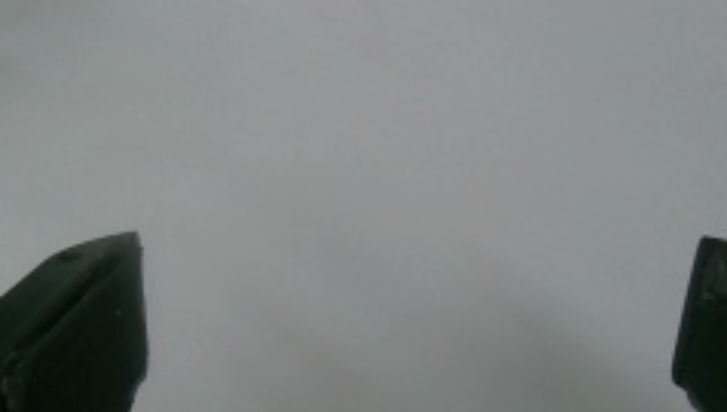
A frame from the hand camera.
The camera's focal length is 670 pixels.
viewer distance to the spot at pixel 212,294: 20.4 cm
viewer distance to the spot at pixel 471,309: 19.9 cm
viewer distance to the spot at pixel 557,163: 23.3 cm
